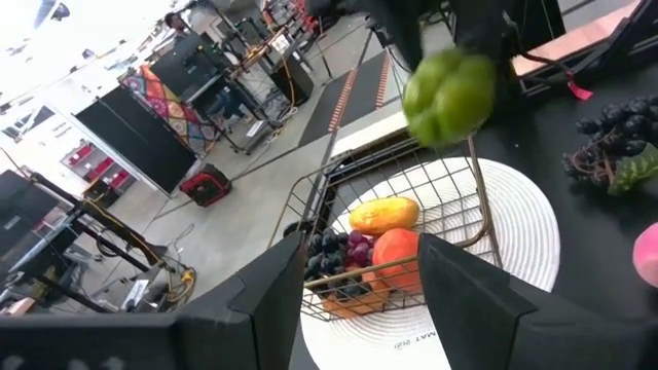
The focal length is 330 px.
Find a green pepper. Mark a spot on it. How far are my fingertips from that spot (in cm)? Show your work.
Where the fingertips would meet: at (362, 246), depth ~ 11.0 cm
Green pepper: at (448, 88), depth ~ 20.6 cm
Ahead = object depth - fingertip depth = 20.6 - 11.0 = 9.6 cm
Right of the fingertips ~ 6.2 cm
Down from the fingertips ~ -8.1 cm
Distance = sqrt(ahead**2 + right**2 + down**2) = sqrt(9.6**2 + 6.2**2 + (-8.1)**2) = 14.0 cm
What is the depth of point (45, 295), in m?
2.75
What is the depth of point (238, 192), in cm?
361.1
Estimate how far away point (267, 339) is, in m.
0.07
